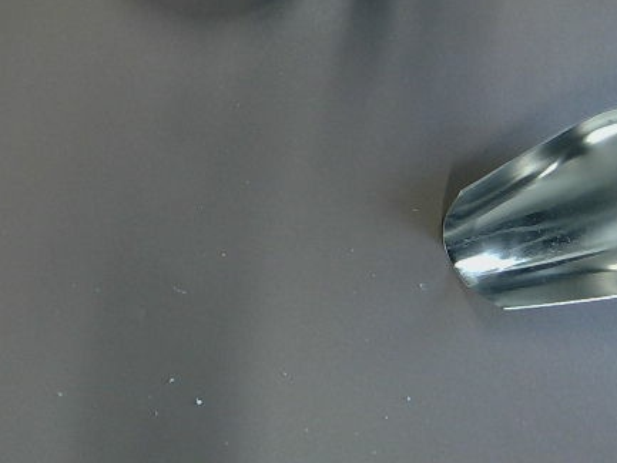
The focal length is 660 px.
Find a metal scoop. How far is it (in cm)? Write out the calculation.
Position in the image: (586, 220)
Edge pixels: (563, 133), (585, 301)
Apparent span = √((585 - 563)² + (301 - 133)²) = 169 px
Actual span ≈ 9.2 cm
Distance = focal length · actual span / apparent span = 660 · 9.2 / 169 = 35.9 cm
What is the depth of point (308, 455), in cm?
36.8
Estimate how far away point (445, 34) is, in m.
0.400
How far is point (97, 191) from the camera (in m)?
0.393
